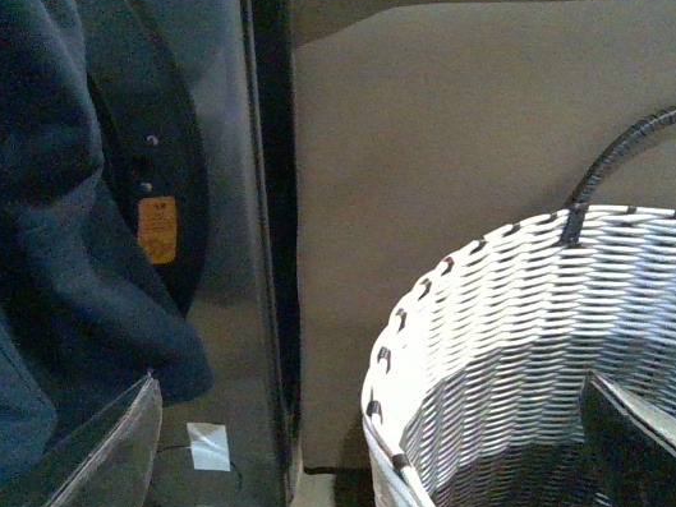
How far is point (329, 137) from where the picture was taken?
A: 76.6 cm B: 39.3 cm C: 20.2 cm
B
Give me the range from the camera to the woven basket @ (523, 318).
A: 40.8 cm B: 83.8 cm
A
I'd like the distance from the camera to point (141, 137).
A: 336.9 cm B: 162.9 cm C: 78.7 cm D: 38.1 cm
D
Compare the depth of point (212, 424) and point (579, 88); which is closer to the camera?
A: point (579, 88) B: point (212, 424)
A
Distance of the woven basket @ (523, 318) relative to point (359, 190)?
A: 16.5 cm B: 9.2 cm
A
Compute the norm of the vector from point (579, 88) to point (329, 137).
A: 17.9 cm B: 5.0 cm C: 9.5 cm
A
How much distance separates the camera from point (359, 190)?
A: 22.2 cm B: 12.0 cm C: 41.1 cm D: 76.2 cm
C
